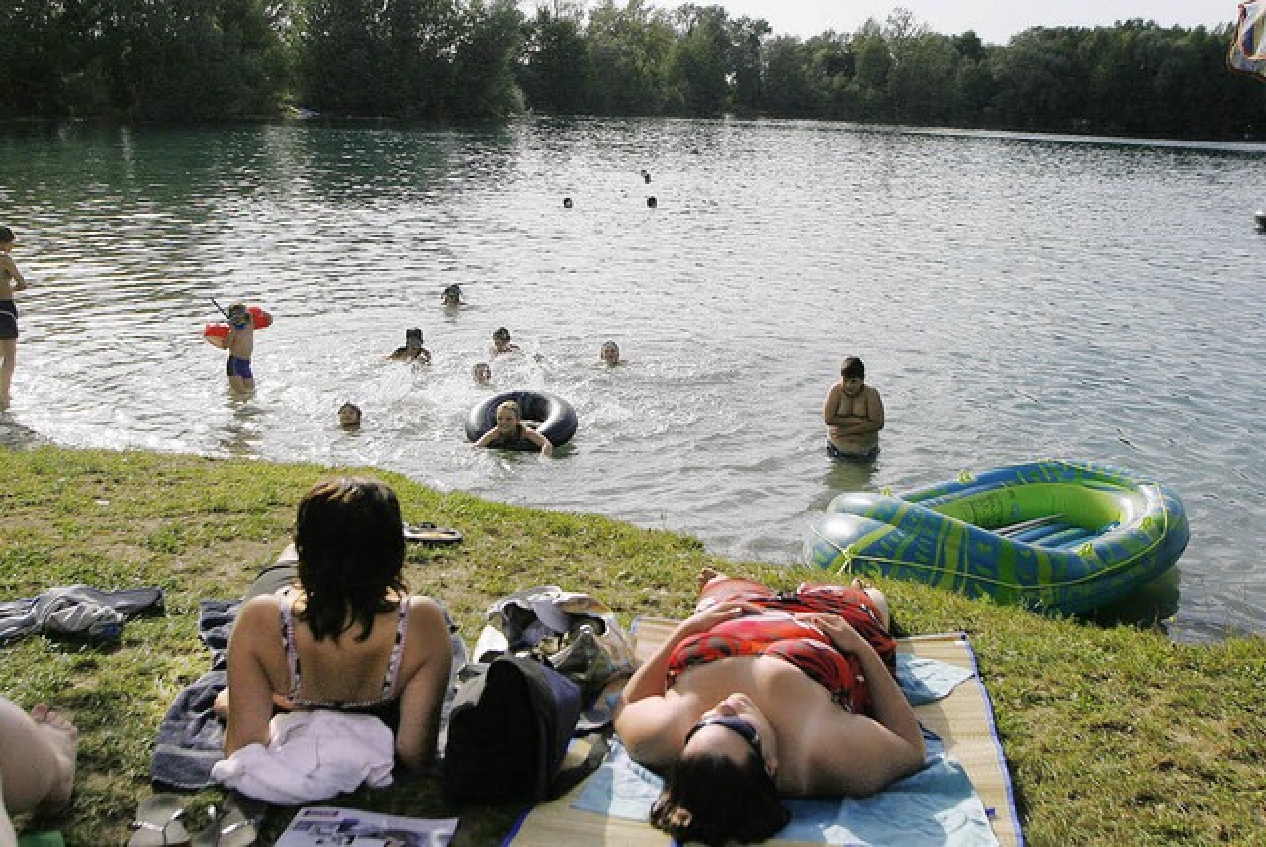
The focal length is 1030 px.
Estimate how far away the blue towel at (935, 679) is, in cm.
487.5
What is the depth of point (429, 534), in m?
6.539
